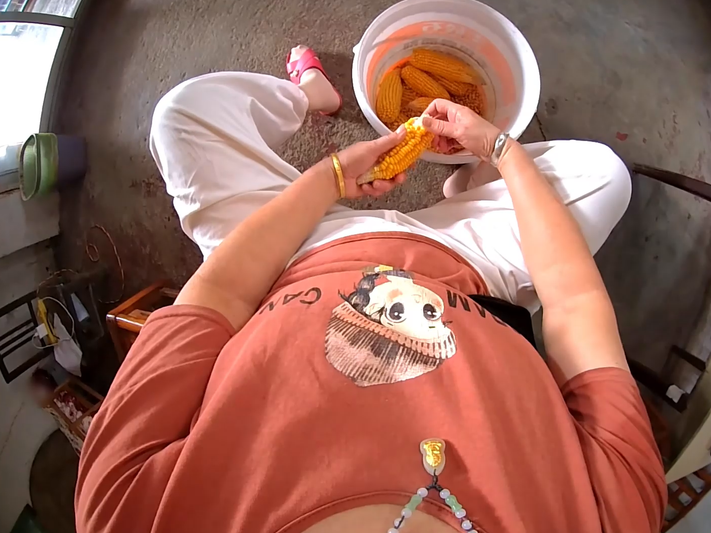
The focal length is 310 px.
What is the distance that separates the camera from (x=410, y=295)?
239mm

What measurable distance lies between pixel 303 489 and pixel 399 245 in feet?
0.83

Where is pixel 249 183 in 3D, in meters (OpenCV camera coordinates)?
(-0.144, -0.111, 0.390)

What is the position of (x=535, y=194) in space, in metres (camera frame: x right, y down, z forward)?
(0.219, -0.092, 0.328)

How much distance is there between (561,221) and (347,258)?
0.828ft

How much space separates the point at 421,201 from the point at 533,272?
0.50 metres

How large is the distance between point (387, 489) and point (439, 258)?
0.25 metres

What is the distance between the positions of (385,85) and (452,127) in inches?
13.69

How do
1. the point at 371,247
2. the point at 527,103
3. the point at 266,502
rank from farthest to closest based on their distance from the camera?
the point at 527,103
the point at 371,247
the point at 266,502

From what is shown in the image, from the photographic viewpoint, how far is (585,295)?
0.27 m

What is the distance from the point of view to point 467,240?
40.1 centimetres

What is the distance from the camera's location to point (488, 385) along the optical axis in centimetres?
17.4

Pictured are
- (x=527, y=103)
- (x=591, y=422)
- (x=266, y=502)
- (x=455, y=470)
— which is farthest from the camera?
(x=527, y=103)

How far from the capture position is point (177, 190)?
0.38 m

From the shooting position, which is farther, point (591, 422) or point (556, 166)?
point (556, 166)

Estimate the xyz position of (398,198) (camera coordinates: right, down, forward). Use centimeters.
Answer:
(11.3, -18.3, 81.2)

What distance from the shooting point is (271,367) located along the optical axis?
17.6 centimetres

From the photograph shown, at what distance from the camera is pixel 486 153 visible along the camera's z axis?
36.0 centimetres

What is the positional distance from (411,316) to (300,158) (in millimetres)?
696

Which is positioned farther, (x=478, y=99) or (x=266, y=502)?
(x=478, y=99)

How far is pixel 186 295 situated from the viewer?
0.28 meters

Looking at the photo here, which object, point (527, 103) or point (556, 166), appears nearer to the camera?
point (556, 166)

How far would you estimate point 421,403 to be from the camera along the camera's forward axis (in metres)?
0.17
